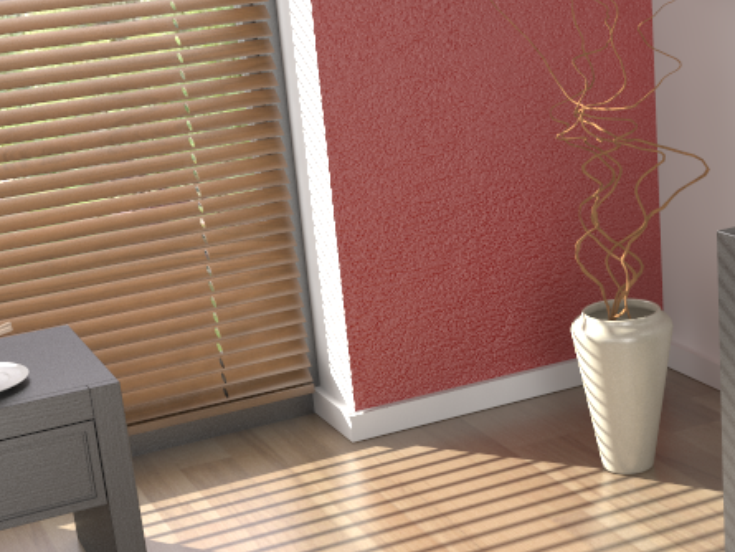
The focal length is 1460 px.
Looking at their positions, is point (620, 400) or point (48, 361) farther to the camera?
point (620, 400)

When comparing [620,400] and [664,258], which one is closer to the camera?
[620,400]

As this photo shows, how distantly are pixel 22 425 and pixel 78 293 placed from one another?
772 mm

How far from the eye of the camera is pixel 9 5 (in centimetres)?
290

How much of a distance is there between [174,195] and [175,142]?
0.11m

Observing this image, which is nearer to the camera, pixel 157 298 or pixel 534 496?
pixel 534 496

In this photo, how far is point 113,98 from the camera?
3.02 metres

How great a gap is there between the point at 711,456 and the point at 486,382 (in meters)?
0.57

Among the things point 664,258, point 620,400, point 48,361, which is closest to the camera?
point 48,361

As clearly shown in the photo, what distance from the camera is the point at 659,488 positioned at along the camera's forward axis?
278 cm

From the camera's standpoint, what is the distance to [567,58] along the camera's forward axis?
3.20 metres

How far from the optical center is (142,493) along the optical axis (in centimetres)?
301

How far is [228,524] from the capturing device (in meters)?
2.82

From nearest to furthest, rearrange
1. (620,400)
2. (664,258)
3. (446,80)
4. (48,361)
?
1. (48,361)
2. (620,400)
3. (446,80)
4. (664,258)

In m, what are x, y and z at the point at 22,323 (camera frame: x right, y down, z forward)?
(-0.71, 0.10, 3.04)

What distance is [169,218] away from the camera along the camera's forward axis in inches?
122

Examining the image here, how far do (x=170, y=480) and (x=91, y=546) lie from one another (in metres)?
0.40

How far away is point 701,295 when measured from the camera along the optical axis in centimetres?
328

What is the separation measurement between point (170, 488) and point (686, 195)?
130 centimetres

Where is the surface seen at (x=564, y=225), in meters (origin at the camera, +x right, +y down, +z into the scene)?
(0.44, -0.11, 3.28)

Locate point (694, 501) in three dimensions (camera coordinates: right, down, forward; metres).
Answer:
(0.61, 0.42, 2.70)

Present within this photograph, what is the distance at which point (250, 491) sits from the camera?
2962 millimetres

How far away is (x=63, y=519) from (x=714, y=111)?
1593 millimetres
